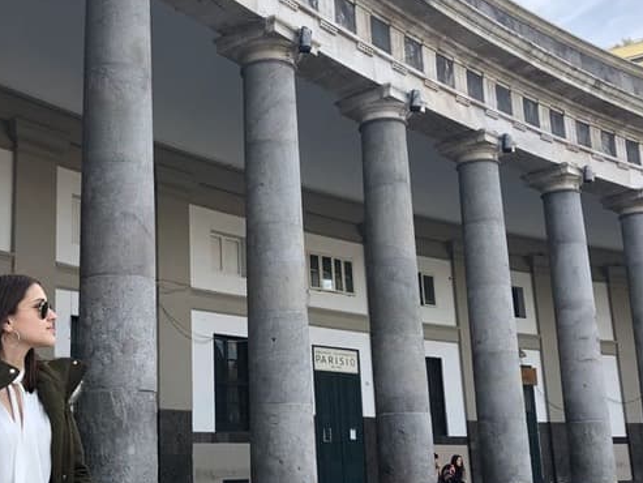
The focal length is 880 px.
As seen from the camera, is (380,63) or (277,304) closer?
(277,304)

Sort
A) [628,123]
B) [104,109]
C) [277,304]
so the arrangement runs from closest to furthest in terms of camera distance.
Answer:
[104,109]
[277,304]
[628,123]

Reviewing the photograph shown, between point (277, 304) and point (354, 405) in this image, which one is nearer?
point (277, 304)

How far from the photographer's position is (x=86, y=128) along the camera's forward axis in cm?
1074

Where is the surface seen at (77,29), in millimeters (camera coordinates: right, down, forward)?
(-4453, -3866, 15893)

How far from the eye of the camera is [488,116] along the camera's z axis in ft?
61.3

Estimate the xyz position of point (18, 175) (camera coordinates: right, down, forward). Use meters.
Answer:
(-6.09, -1.33, 17.35)

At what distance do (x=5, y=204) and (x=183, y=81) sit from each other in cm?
435

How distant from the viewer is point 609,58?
23.0 m

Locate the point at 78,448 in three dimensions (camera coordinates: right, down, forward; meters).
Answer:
(-0.87, 0.74, 3.08)

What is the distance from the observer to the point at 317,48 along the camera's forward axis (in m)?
14.6

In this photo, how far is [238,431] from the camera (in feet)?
68.0

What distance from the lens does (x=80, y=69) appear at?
1705 centimetres

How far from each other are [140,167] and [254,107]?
338 centimetres

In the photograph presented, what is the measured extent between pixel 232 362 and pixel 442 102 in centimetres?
817

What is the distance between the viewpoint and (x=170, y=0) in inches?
505

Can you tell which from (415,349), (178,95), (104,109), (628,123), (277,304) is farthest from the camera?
(628,123)

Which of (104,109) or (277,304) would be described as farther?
(277,304)

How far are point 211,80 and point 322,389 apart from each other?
30.1 ft

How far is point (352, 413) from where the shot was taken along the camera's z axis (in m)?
23.8

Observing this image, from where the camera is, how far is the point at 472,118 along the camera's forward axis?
18186 millimetres

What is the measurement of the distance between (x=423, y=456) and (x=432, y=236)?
13.8 m

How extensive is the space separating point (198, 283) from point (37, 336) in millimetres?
17937
